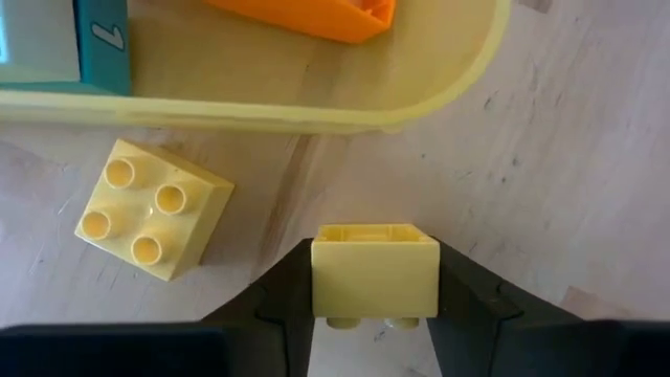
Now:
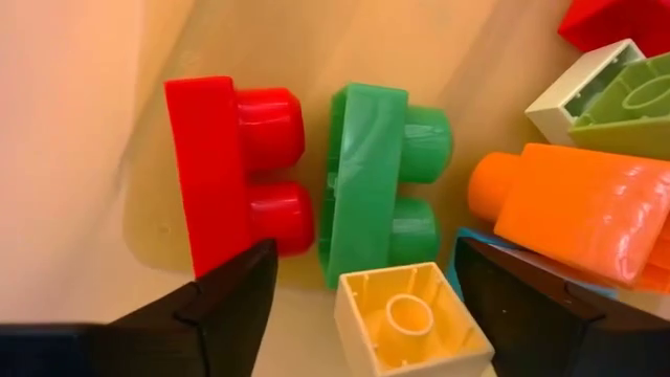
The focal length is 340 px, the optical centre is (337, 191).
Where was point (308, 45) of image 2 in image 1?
out of view
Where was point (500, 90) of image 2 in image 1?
out of view
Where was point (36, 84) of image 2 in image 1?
out of view
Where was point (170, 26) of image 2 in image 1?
out of view
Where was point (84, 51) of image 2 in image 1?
out of view
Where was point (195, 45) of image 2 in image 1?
out of view
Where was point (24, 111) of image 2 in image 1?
out of view
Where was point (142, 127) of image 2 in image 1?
out of view
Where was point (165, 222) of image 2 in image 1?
out of view
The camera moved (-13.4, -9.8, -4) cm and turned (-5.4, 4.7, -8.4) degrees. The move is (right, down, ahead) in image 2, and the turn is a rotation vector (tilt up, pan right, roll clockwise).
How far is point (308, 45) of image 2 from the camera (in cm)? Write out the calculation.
Match in image 1: out of view, so can't triangulate
Depth: about 12.9 cm
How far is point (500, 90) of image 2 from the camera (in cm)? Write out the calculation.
Match in image 1: out of view, so can't triangulate
Depth: about 13.5 cm
